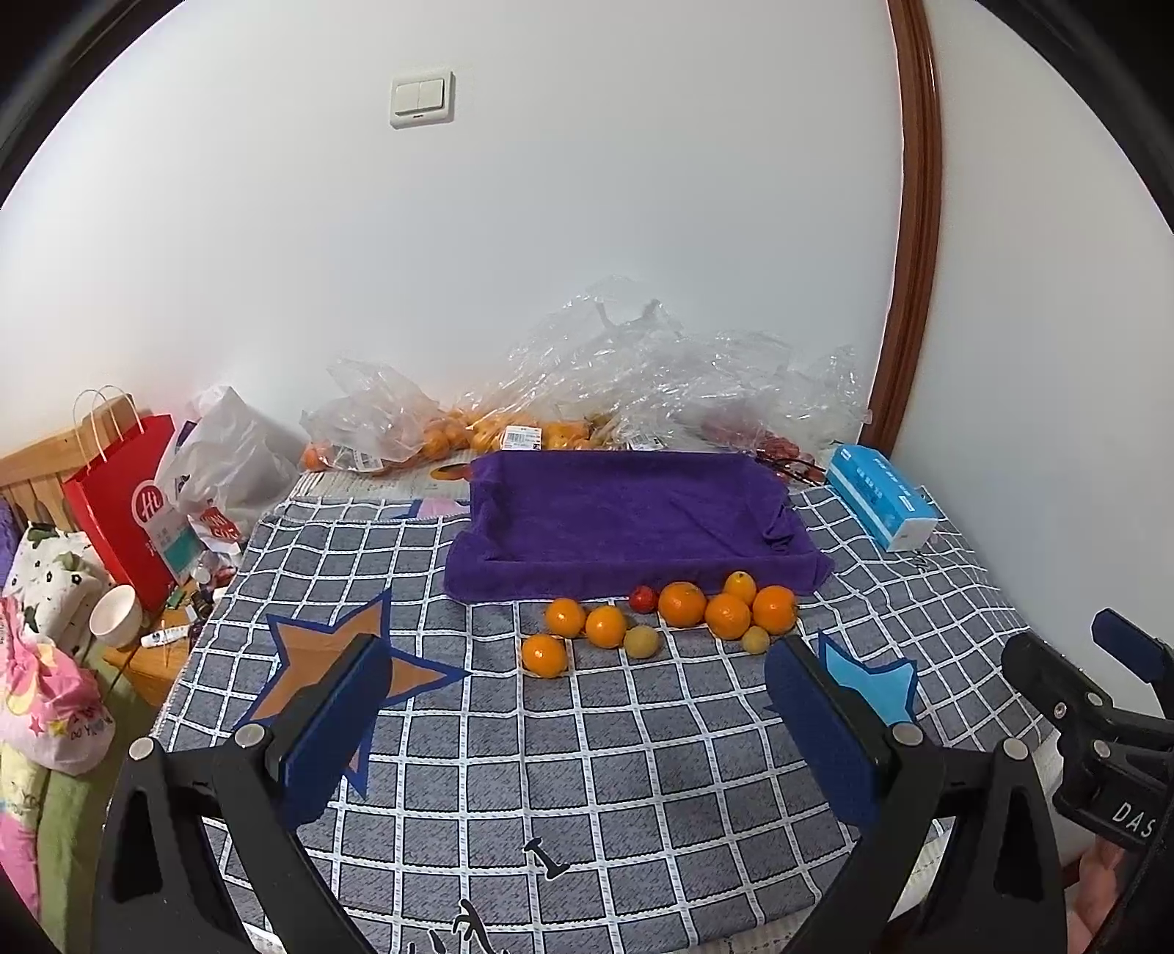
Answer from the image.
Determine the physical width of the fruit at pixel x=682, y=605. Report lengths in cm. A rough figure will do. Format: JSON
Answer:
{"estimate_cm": 4}
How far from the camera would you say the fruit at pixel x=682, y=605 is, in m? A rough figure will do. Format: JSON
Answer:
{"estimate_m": 0.36}
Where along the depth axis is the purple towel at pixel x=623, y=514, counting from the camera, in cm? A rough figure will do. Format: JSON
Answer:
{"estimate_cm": 50}
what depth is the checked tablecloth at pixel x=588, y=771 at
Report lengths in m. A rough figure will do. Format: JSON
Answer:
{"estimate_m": 0.26}
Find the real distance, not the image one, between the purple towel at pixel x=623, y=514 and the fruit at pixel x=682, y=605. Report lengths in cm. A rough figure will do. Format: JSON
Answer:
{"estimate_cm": 16}
